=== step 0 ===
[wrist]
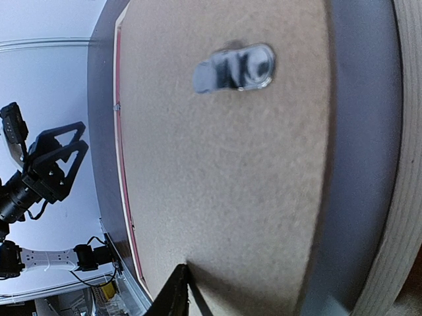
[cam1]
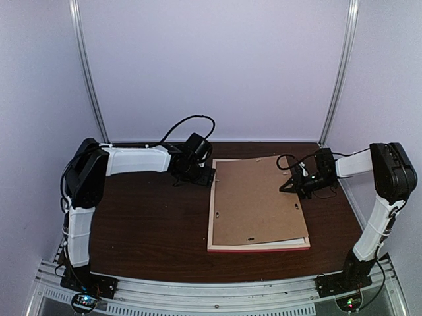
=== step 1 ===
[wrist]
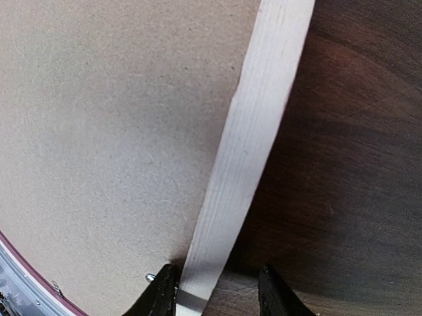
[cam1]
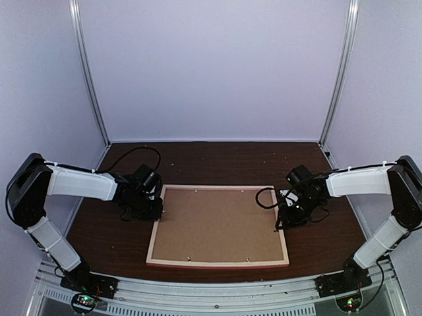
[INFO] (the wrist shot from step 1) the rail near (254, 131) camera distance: 0.066 meters
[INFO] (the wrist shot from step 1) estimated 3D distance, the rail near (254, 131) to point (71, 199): 0.103 meters
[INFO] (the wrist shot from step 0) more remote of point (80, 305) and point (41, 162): point (80, 305)
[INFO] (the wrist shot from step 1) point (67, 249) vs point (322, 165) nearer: point (322, 165)
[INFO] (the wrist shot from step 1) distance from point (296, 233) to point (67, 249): 0.145 meters
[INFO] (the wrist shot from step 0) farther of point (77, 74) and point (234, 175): point (77, 74)
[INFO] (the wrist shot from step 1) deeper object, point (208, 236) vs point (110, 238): point (110, 238)
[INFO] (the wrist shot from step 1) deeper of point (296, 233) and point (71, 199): point (71, 199)
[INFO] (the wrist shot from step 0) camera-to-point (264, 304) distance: 0.060 meters
